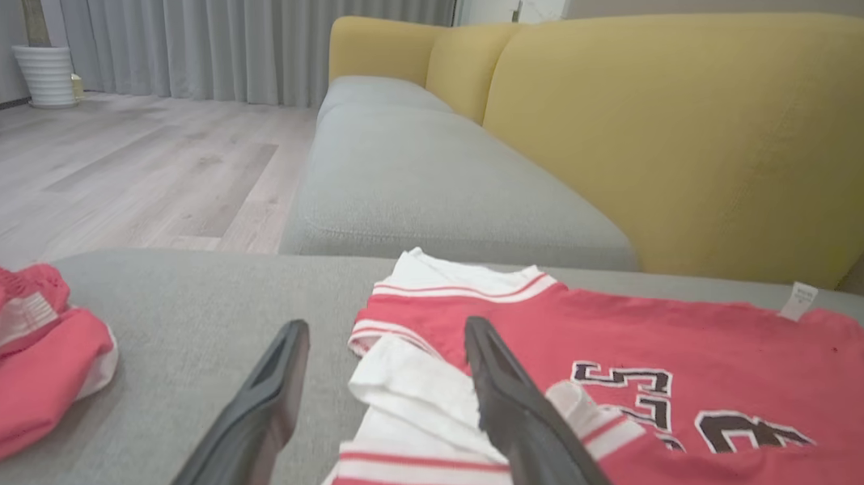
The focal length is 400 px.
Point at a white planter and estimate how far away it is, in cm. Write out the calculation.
Position in the image: (47, 76)
Edge pixels: (25, 78), (71, 72)
Size in the image = √((71 − 25)² + (78 − 72)²) = 46 px
Actual size ≈ 28.2 cm
Distance = focal length × actual size / size in the image = 400 × 28.2 / 46 = 245.2 cm
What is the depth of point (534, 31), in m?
1.167
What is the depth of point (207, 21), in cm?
302.3
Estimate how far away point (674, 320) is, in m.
0.327
